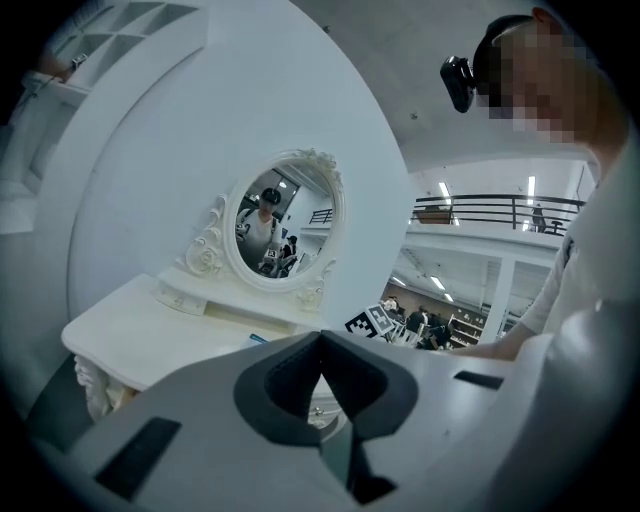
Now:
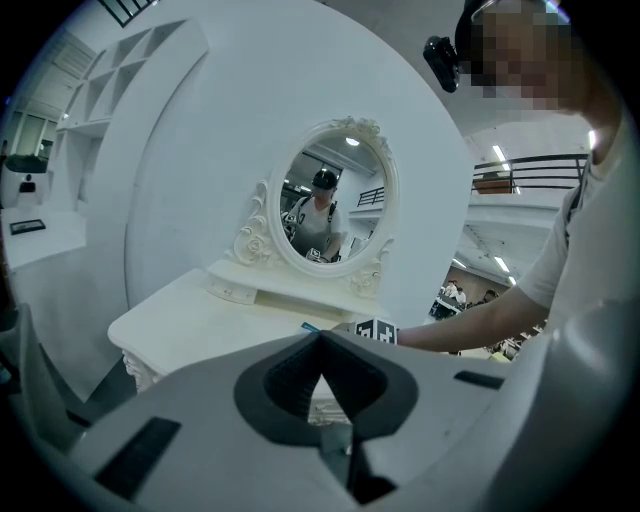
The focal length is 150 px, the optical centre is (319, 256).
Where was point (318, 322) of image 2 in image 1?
[265, 333]
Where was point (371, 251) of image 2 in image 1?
[316, 269]
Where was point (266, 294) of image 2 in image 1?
[215, 306]
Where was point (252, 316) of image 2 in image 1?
[202, 327]
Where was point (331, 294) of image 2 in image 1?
[278, 307]
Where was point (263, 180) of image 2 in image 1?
[223, 194]
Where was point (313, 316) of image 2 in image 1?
[260, 328]
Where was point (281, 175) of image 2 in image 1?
[242, 192]
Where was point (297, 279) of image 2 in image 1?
[246, 292]
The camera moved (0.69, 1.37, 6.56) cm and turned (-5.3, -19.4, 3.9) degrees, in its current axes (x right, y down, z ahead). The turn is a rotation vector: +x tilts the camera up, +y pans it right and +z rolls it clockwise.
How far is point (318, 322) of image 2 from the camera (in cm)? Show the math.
In image 1: (265, 333)
Lens distortion: too large to triangulate
Depth ≈ 54.9 cm
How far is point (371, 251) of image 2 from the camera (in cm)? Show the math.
In image 1: (316, 269)
Lens distortion: small
Without the rotation = (316, 269) rotated by (5.3, 19.4, -3.9) degrees = (369, 254)
Parallax in y = 254 − 251 = 3 px, too small to triangulate
Depth ≈ 66.1 cm
